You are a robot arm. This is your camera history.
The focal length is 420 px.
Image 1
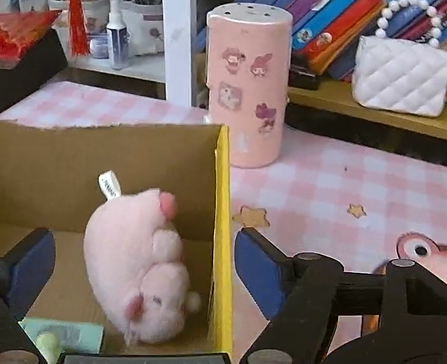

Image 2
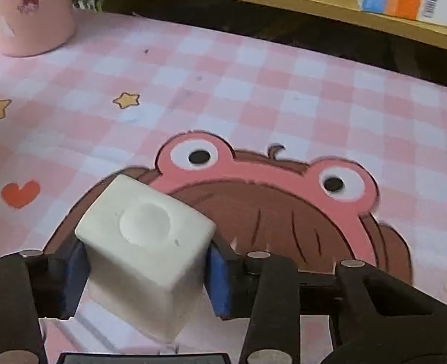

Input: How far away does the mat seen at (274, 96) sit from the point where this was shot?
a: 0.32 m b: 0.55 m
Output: a
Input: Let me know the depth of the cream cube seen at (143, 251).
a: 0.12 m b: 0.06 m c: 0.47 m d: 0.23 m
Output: a
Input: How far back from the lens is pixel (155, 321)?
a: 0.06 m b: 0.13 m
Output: b
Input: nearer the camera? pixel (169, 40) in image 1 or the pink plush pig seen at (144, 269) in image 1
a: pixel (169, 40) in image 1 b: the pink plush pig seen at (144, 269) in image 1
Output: b
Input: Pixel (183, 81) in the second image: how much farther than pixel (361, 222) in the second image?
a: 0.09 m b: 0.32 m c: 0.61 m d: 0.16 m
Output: a
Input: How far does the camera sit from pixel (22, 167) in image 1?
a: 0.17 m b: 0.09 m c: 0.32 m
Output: c
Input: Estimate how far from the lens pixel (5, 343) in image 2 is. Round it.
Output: 0.06 m
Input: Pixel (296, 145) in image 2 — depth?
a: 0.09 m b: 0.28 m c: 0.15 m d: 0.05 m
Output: b
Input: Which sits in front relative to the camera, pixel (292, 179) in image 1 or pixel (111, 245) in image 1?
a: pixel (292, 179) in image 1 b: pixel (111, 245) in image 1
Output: b
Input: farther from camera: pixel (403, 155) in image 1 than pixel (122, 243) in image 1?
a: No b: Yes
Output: b
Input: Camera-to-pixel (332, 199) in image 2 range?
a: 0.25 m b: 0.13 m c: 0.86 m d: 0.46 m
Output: a
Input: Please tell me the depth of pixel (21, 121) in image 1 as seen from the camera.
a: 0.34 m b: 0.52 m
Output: b
